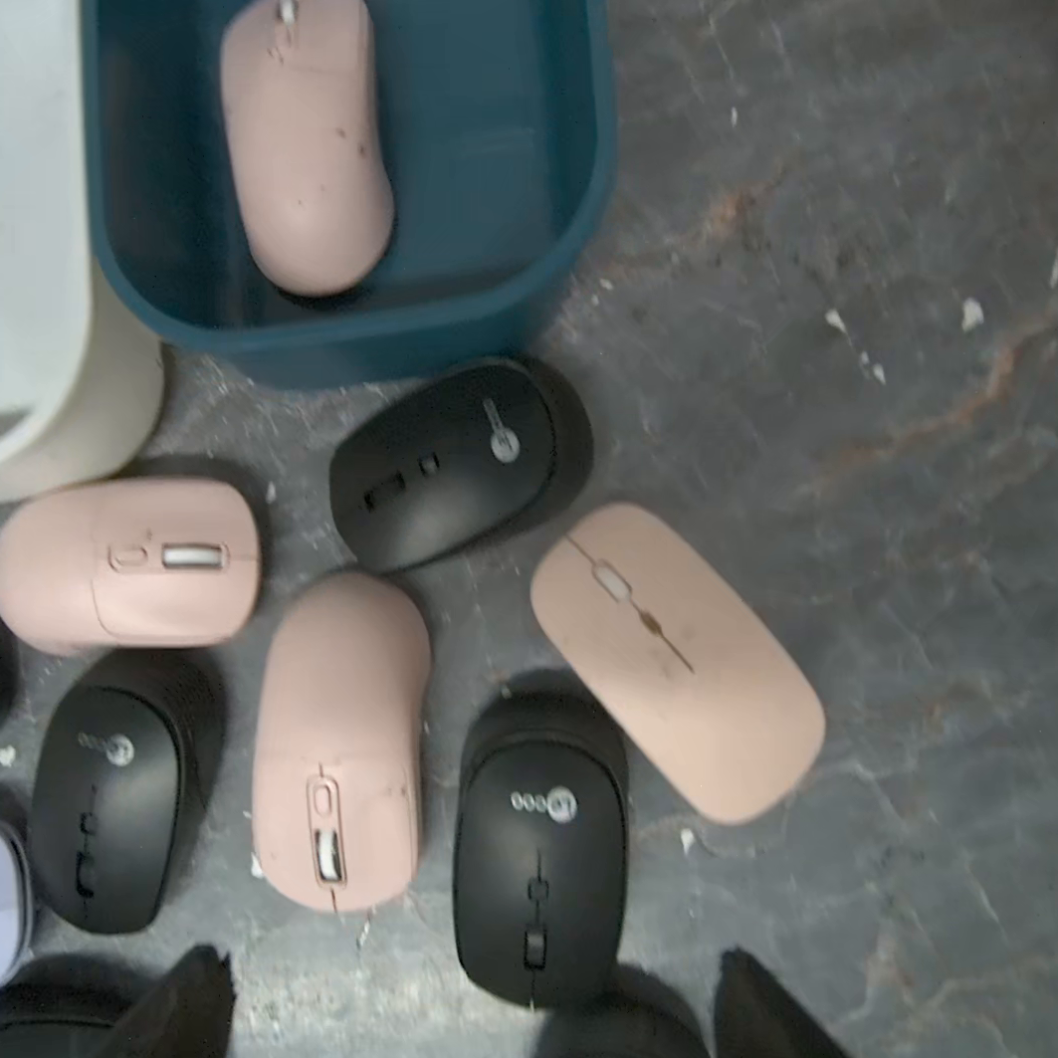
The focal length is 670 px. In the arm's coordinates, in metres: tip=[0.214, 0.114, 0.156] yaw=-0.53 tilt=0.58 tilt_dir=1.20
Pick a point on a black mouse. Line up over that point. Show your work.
Black mouse: at (470, 458)
Where the gripper would land: (521, 812)
Offset right in the picture ≈ -0.018 m
Offset up in the picture ≈ 0.109 m
Picture right, in the arm's axes = (cos(yaw), sin(yaw)) = (cos(-0.53), sin(-0.53)) = (0.863, -0.506)
Picture up, in the arm's axes = (-sin(yaw), cos(yaw)) = (0.506, 0.863)
Move = offset right × picture right + offset up × picture up = -0.018 × (0.863, -0.506) + 0.109 × (0.506, 0.863) = (0.040, 0.103) m
Target = tip + move = (0.214, 0.114) + (0.040, 0.103) = (0.254, 0.217) m
Length of the move = √(0.040² + 0.103²) = 0.110 m
Lined up before moving (within 0.02 m)? 0.110 ≥ 0.02, so no
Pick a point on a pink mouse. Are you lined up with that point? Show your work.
Pink mouse: at (118, 561)
Where the gripper would land: (521, 812)
Offset right in the picture ≈ -0.140 m
Offset up in the picture ≈ 0.076 m
Picture right, in the arm's axes = (cos(yaw), sin(yaw)) = (cos(-0.53), sin(-0.53)) = (0.863, -0.506)
Picture up, in the arm's axes = (-sin(yaw), cos(yaw)) = (0.506, 0.863)
Move = offset right × picture right + offset up × picture up = -0.140 × (0.863, -0.506) + 0.076 × (0.506, 0.863) = (-0.082, 0.136) m
Target = tip + move = (0.214, 0.114) + (-0.082, 0.136) = (0.132, 0.250) m
Length of the move = √((-0.082)² + 0.136²) = 0.159 m
Lined up (within 0.02 m)? 0.159 ≥ 0.02, so no
